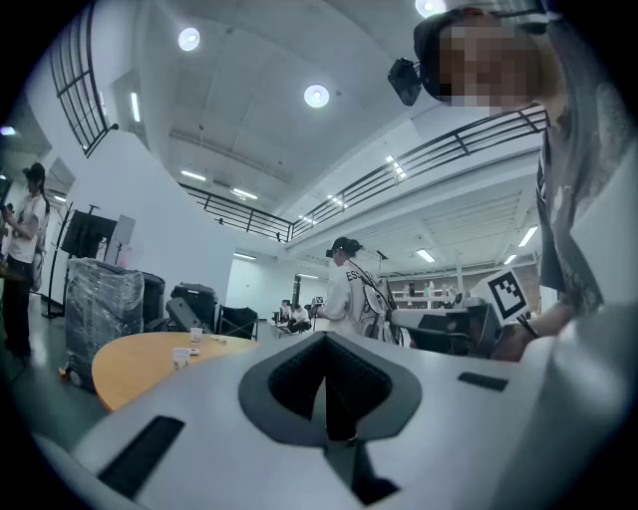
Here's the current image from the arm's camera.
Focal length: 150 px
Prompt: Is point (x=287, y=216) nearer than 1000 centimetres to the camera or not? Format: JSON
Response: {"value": true}

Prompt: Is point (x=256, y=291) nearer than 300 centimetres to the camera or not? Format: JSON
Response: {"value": false}

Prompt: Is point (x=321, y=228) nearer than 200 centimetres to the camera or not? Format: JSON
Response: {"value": false}

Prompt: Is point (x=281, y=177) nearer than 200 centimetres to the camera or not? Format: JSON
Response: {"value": false}

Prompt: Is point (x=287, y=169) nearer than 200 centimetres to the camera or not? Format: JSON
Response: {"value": false}

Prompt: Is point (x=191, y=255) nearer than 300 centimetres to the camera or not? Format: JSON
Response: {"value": true}

